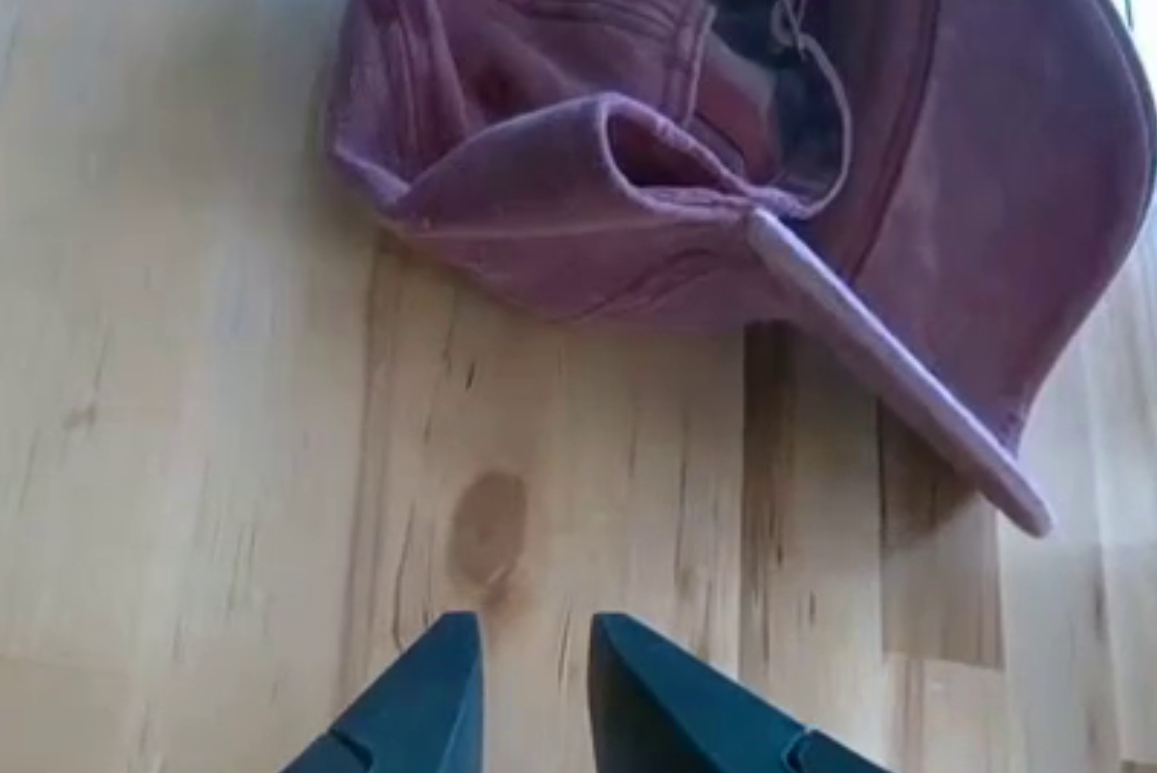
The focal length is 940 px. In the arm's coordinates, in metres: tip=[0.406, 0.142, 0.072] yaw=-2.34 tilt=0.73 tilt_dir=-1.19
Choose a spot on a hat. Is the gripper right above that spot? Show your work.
Hat: at (825, 149)
Where the gripper would land: (373, 698)
Error right in the image: about 0.104 m
Error up in the image: about 0.134 m
Image right, in the arm's axes = (cos(yaw), sin(yaw)) = (cos(-2.34), sin(-2.34)) = (-0.696, -0.718)
Image up, in the arm's axes = (-sin(yaw), cos(yaw)) = (0.718, -0.696)
Move = error right * image right + error up * image up = 0.104 * (-0.696, -0.718) + 0.134 * (0.718, -0.696) = (0.024, -0.168) m
Goal = tip + move = (0.406, 0.142) + (0.024, -0.168) = (0.430, -0.026) m
Length of the move = sqrt(0.024^2 + (-0.168)^2) = 0.170 m
Lined up (within 0.02 m)? 0.170 >= 0.02, so no
